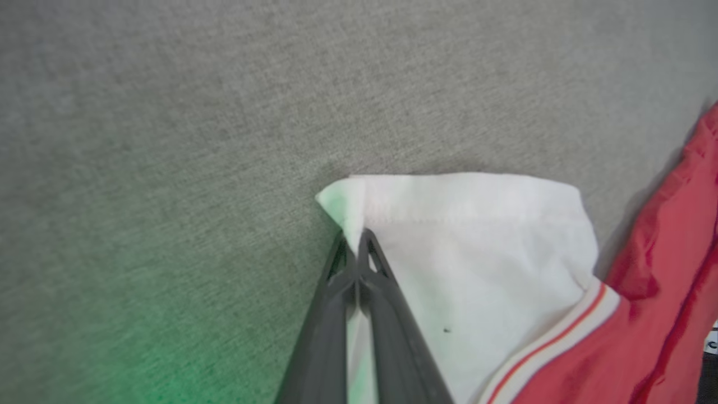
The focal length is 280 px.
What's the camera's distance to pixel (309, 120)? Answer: 0.105 metres
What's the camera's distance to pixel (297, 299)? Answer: 0.102 metres
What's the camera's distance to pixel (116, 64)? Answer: 0.086 metres
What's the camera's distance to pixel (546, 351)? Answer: 0.126 metres
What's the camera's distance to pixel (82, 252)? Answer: 0.081 metres
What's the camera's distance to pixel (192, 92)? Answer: 0.093 metres
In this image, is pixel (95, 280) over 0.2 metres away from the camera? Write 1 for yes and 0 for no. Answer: 0
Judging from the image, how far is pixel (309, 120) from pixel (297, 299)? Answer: 0.067 metres
